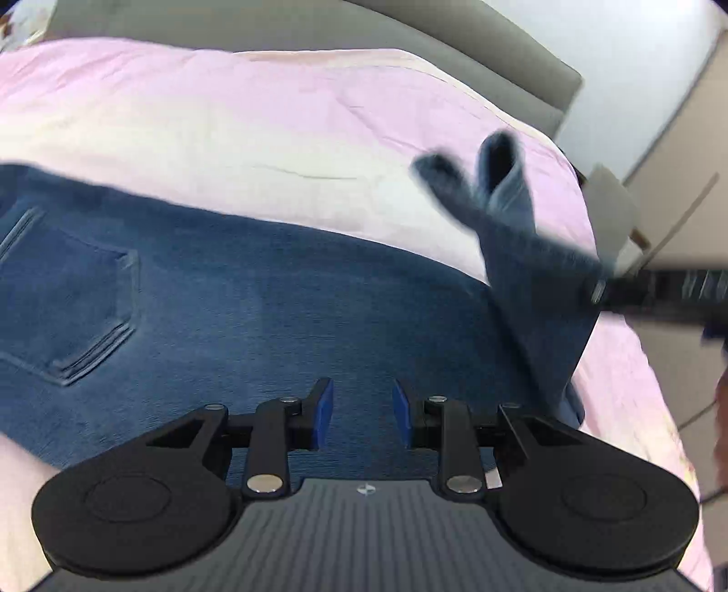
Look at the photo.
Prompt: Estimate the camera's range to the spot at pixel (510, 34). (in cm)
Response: 79.9 cm

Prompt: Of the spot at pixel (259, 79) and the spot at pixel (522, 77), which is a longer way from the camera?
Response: The spot at pixel (522, 77)

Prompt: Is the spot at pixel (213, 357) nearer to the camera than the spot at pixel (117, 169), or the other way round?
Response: The spot at pixel (213, 357)

